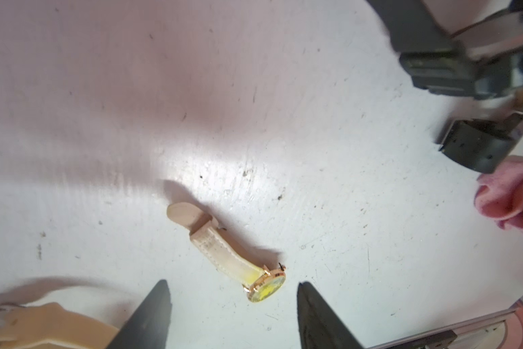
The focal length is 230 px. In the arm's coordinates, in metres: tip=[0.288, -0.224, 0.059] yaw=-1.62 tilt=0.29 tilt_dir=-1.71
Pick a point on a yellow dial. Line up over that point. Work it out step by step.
Yellow dial: at (266, 288)
Where the gripper would land: (211, 226)
Gap right in the image ≈ 0.037 m
Gap up in the image ≈ -0.060 m
Image right, in the arm's axes = (cos(yaw), sin(yaw)) = (cos(-1.62), sin(-1.62)) = (-0.049, -0.999)
Image up, in the arm's axes = (-sin(yaw), cos(yaw)) = (0.999, -0.049)
Move = gap right * image right + gap up * image up = 0.037 * (-0.049, -0.999) + (-0.060) * (0.999, -0.049) = (-0.062, -0.034) m
Goal = tip + move = (0.288, -0.224) + (-0.062, -0.034) = (0.226, -0.258) m
Length of the move = sqrt((-0.062)^2 + (-0.034)^2) = 0.071 m
Already lined up (within 0.02 m)? 0.071 >= 0.02, so no
